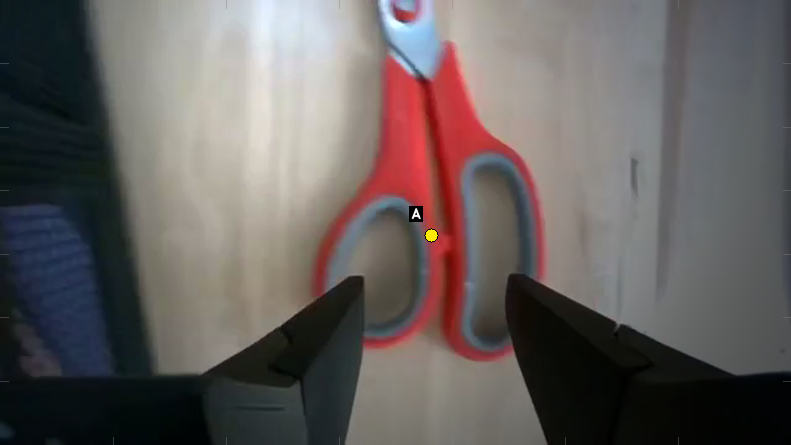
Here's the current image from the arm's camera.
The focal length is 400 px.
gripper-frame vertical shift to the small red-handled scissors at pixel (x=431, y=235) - up by 0.3 inches
